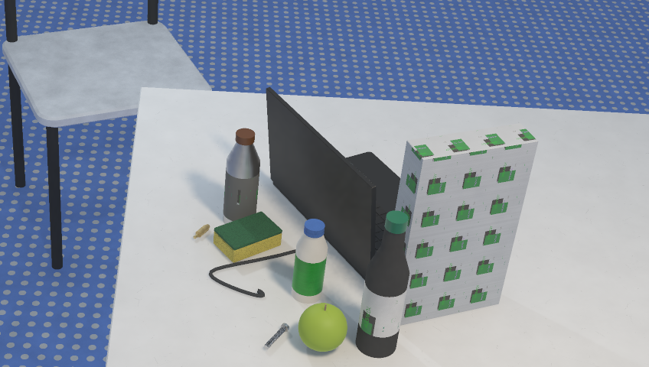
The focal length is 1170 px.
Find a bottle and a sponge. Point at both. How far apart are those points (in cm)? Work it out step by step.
Bottle: pixel (384, 291), depth ≈ 161.5 cm
Sponge: pixel (247, 236), depth ≈ 183.7 cm
Difference in the image plane ≈ 21.4 cm
Depth difference = 183.7 - 161.5 = 22.2 cm
Distance = √(difference in the image plane² + depth difference²) = √(21.4² + 22.2²) = 30.8 cm
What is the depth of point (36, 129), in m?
3.528
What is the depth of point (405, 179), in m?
1.631
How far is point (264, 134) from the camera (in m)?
2.144
